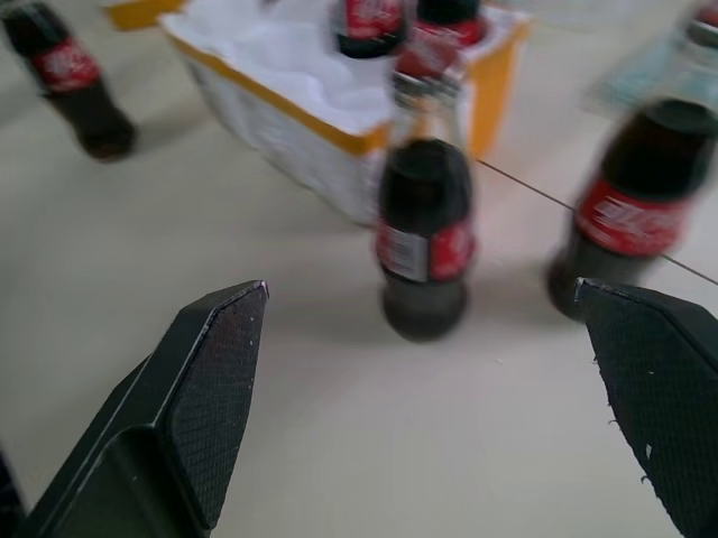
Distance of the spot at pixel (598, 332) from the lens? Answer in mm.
~94 millimetres.
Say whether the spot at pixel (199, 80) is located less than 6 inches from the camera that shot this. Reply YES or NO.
NO.
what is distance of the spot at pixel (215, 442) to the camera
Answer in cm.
~7 centimetres.
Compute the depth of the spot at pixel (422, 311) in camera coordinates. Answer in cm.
~25 centimetres.
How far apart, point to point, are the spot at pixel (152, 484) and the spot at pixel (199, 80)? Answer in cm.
~39 centimetres.
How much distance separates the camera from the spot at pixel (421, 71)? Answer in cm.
~16 centimetres.
